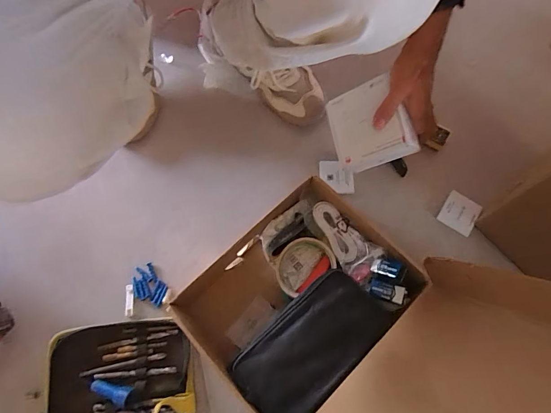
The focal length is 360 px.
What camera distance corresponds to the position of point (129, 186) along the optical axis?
1.994 ft

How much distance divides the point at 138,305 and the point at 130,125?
0.32 m

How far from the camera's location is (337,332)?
18.48 inches

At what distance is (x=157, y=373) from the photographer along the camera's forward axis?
49.8 centimetres

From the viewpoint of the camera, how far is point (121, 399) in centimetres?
46.9

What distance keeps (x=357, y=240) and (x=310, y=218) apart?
78mm

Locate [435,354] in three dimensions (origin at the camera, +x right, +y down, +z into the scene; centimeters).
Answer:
(17.8, 16.5, 39.7)

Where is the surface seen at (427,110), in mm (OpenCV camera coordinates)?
(228, -144, 534)

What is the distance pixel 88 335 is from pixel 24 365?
103 mm

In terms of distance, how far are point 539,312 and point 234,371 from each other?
35.2 centimetres

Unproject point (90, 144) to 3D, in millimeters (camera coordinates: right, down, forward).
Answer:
(-150, -50, 289)

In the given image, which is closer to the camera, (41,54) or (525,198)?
(41,54)

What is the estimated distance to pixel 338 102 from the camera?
55.2cm

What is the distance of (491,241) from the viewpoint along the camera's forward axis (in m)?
0.57

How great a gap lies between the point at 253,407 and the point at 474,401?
24.6cm

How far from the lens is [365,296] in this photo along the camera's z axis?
0.48 m

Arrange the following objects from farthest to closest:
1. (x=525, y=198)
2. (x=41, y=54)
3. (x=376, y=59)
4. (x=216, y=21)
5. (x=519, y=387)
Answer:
(x=376, y=59) → (x=216, y=21) → (x=525, y=198) → (x=519, y=387) → (x=41, y=54)

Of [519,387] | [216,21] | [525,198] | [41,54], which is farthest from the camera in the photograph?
[216,21]

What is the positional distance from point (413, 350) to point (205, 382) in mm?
285

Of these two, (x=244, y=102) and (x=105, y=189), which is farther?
(x=244, y=102)

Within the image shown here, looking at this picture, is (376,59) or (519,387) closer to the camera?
(519,387)

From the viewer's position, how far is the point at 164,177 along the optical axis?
62.9 cm

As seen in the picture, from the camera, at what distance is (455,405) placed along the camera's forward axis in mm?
345
